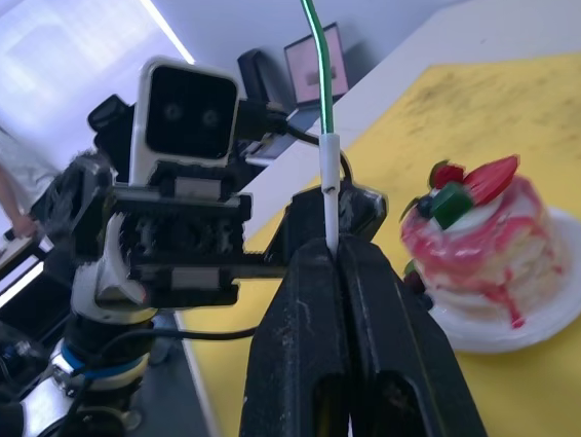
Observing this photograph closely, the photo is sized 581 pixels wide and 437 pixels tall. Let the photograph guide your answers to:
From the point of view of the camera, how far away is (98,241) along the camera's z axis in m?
0.146

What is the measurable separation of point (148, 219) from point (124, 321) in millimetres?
166

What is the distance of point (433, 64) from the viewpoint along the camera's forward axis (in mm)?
609

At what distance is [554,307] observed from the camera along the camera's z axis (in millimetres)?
223

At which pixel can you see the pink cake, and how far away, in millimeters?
(482,229), 217 millimeters

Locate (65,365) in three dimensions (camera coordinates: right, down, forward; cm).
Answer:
(-16.7, 10.9, 30.1)

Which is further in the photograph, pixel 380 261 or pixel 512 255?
pixel 512 255

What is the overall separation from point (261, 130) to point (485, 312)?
170mm

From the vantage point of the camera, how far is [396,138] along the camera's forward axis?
50.8 centimetres

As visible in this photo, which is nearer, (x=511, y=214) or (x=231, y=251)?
(x=231, y=251)

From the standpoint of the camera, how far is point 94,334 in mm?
294

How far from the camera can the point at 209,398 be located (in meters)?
0.371

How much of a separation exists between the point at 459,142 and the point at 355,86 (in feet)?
1.242

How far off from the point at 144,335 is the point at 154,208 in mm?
180

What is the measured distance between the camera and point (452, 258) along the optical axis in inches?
8.89

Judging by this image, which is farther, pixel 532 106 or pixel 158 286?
pixel 532 106

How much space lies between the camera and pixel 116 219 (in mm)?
170

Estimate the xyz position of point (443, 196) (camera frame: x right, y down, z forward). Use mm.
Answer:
(88, -13, 225)
